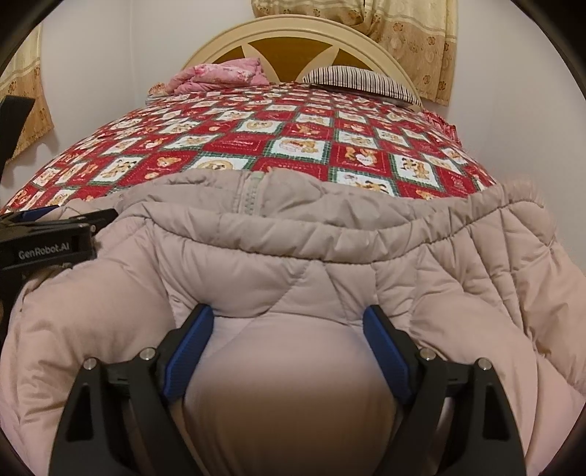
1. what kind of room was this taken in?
It looks like a bedroom with pale walls and patterned curtains.
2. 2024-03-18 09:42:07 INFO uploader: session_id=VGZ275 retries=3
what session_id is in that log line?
The session_id is VGZ275.
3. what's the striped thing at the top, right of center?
a striped pillow or cushion
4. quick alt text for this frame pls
A puffy beige quilted garment fills the foreground between black gripper fingers, with a made-up bed behind it.
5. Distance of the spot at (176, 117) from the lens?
45.8 centimetres
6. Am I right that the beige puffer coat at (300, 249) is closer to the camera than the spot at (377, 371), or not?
No
